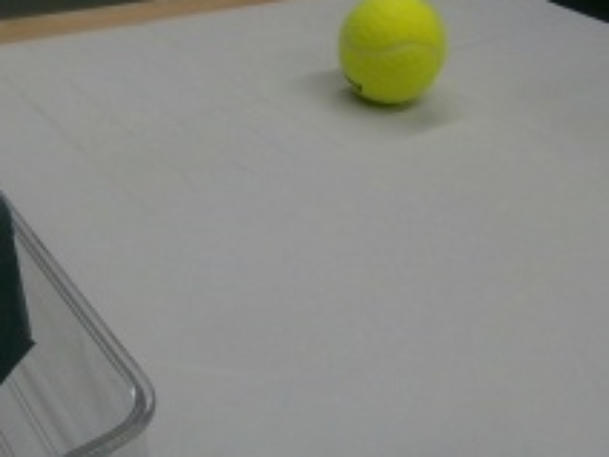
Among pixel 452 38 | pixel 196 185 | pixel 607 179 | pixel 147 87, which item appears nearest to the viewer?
pixel 196 185

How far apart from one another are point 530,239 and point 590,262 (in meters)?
0.029

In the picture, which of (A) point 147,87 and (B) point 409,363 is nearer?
(B) point 409,363

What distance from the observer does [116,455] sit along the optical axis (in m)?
0.107

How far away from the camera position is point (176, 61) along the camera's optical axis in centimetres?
42.9

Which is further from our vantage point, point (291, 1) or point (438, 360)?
point (291, 1)

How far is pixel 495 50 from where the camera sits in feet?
1.703

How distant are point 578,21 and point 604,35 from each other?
0.042m

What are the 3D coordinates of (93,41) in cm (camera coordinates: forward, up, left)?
(44.1, 13.0, 14.7)

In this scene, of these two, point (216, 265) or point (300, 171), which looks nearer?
point (216, 265)

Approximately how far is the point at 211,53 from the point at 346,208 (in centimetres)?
20.3

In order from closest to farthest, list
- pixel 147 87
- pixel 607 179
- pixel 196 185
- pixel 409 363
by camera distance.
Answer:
pixel 409 363 < pixel 196 185 < pixel 607 179 < pixel 147 87

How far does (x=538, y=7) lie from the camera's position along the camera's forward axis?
0.644m

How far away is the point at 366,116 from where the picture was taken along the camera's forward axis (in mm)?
391

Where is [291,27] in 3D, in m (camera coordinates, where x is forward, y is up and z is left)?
(0.512, 0.162, 0.010)

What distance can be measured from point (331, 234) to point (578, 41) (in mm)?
405

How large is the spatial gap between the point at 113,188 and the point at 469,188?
0.182 meters

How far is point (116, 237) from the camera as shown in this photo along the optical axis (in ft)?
0.877

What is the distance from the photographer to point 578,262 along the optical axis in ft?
0.946

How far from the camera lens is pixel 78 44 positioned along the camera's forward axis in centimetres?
43.6

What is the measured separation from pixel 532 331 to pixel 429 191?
104 millimetres

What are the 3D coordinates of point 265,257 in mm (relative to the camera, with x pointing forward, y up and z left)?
(266, -13, 17)

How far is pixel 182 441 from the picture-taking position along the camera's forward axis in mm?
188
